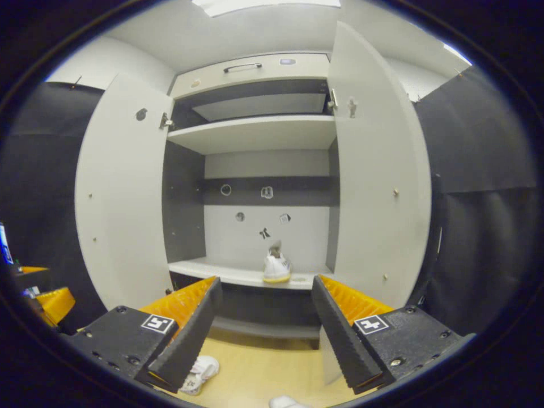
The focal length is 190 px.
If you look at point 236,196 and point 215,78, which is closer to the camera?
point 215,78

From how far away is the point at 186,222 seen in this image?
57.4cm

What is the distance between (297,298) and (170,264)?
481mm

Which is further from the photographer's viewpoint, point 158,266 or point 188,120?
point 188,120

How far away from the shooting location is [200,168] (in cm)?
66.4

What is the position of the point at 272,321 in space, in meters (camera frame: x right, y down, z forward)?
(0.006, 0.418, 0.459)

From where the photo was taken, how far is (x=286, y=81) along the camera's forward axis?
0.39 metres

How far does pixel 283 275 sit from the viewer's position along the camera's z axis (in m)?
0.41

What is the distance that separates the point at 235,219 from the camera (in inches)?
26.76

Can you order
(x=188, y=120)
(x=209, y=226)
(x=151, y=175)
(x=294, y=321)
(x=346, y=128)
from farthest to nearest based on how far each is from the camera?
(x=209, y=226)
(x=188, y=120)
(x=294, y=321)
(x=151, y=175)
(x=346, y=128)

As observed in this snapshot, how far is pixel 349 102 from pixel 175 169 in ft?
1.69

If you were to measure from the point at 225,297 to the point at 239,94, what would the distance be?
0.81m

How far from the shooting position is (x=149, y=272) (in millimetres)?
355

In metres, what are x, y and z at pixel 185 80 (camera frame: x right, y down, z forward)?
(-0.281, -0.467, 0.409)

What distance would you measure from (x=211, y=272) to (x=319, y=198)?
45.2cm

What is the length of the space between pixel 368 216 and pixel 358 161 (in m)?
0.10

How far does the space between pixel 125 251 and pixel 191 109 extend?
0.57 m

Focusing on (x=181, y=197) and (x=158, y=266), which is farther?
(x=181, y=197)

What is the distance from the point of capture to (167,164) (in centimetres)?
46.3

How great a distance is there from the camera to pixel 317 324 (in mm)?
427

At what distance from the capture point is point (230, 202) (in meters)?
0.68

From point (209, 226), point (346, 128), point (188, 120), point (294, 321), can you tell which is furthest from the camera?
point (209, 226)

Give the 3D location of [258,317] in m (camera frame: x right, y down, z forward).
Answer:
(-0.042, 0.416, 0.479)
